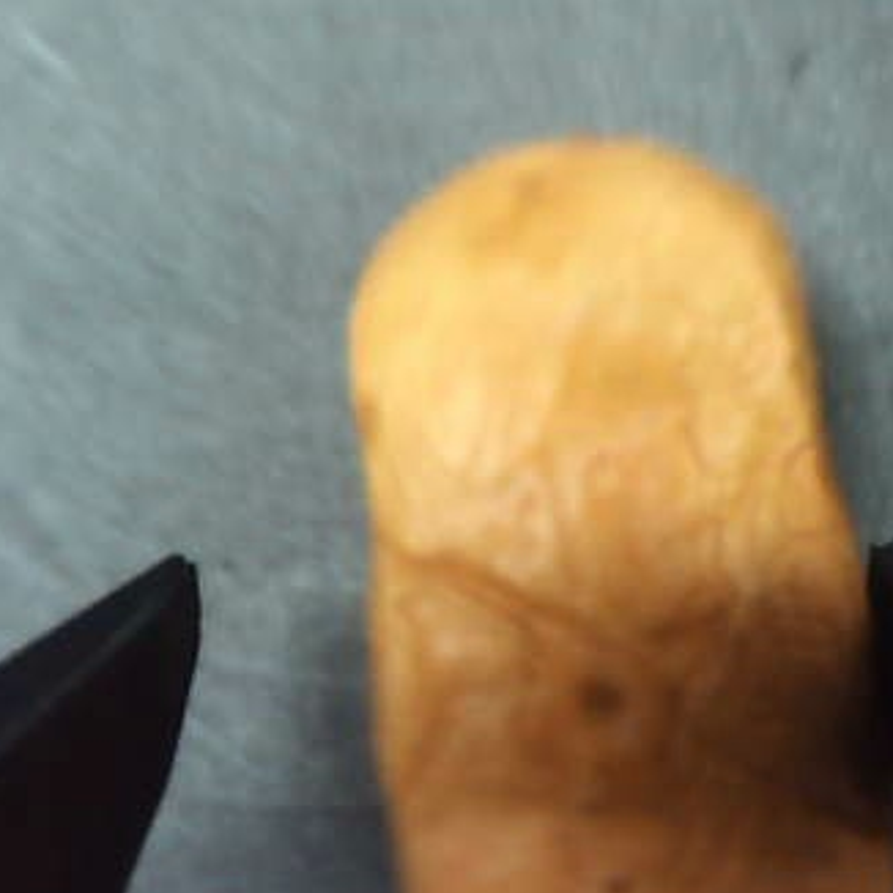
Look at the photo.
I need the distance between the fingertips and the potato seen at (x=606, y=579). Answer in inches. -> It measures 1.0 inches.
